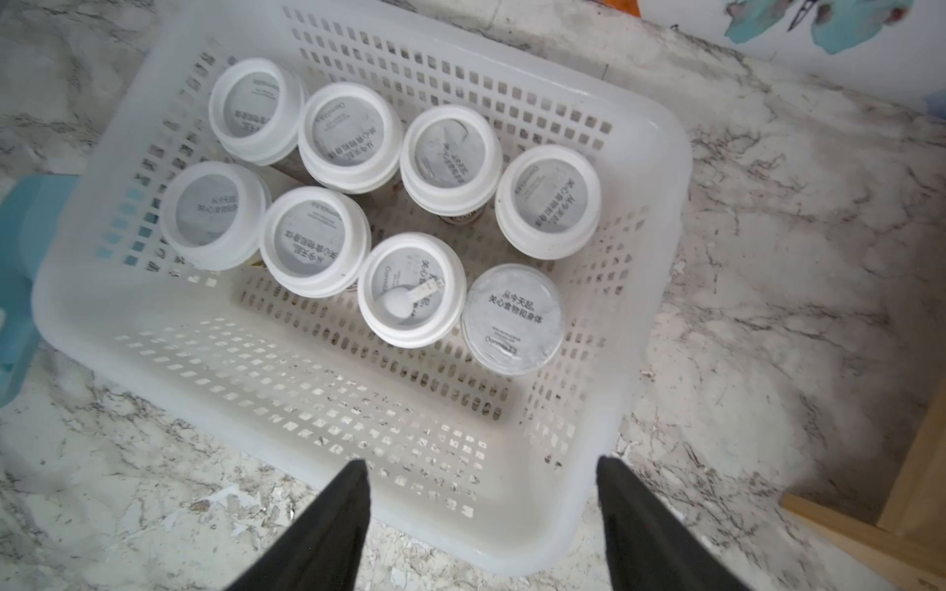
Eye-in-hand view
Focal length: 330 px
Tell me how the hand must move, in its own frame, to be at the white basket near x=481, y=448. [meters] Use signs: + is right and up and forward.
(0.003, -0.123, 0.114)
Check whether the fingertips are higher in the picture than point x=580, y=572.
Yep.
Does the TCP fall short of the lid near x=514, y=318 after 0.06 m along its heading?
Yep.
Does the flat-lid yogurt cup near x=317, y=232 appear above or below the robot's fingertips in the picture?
Above.
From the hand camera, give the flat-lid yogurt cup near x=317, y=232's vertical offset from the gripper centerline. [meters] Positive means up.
0.022
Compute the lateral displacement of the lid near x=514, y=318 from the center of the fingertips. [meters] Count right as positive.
0.025
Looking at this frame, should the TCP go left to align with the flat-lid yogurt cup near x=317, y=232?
Yep.
